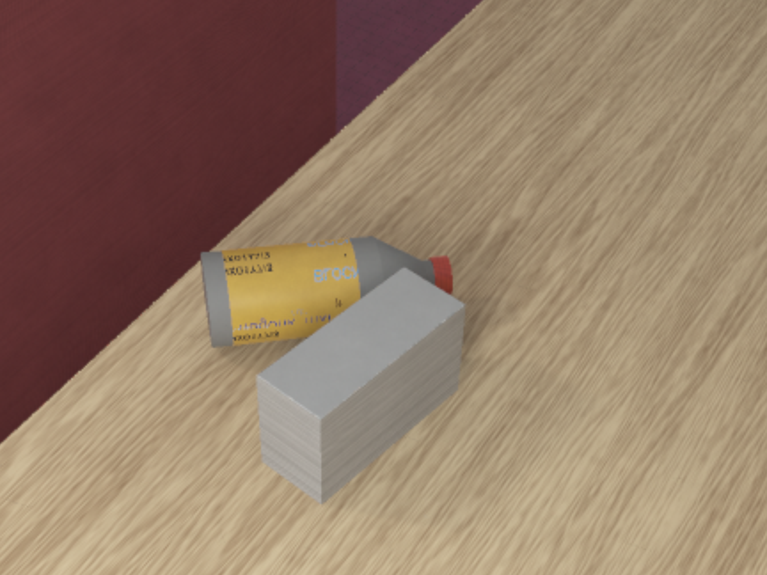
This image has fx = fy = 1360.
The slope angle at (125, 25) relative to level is 90 deg.
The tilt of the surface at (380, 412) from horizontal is 90 deg.
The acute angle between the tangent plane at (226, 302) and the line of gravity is 38 deg.
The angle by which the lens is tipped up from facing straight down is 47 deg.
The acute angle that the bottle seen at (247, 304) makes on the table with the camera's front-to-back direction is 78 deg.
